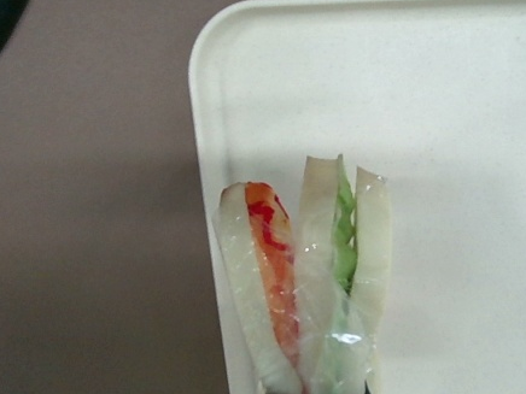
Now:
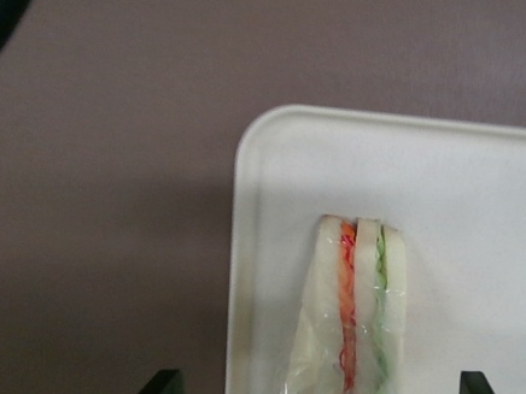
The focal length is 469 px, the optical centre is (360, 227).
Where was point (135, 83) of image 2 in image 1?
[54, 5]
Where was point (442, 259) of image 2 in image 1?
[452, 169]
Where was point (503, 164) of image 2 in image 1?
[514, 40]
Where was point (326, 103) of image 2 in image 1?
out of view
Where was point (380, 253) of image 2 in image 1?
moved
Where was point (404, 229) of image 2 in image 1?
[403, 139]
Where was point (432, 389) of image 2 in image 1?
[459, 323]
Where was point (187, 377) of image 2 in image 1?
[183, 343]
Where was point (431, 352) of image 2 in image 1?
[452, 280]
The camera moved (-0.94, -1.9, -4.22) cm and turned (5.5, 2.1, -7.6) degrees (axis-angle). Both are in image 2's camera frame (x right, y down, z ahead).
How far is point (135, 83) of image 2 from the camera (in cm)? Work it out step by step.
Match in image 1: (54, 5)
Lens distortion: small
With the camera's turn undone = (54, 5) rotated by (-5.5, -2.1, 7.6) degrees = (72, 15)
Disparity in y = 15 - 83 = -68 px
Pixels from centre = 15 - 227 = -212 px
Depth = (focal length * move down - pixels from centre * move ahead) / disparity = (469 * (-1.9) - (-212) * (-4.22)) / (-68) = (-891.1 - 894.64) / (-68) = -1785.74 / (-68) = 26.3 cm
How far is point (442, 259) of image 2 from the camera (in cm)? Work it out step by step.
Match in image 1: (452, 169)
Lens distortion: small
With the camera's turn undone = (452, 169) rotated by (-5.5, -2.1, 7.6) degrees = (438, 226)
Disparity in y = 226 - 259 = -33 px
Pixels from centre = 226 - 227 = -1 px
Depth = (focal length * move down - pixels from centre * move ahead) / disparity = (469 * (-1.9) - (-1) * (-4.22)) / (-33) = (-891.1 - 4.22) / (-33) = -895.32 / (-33) = 27.1 cm
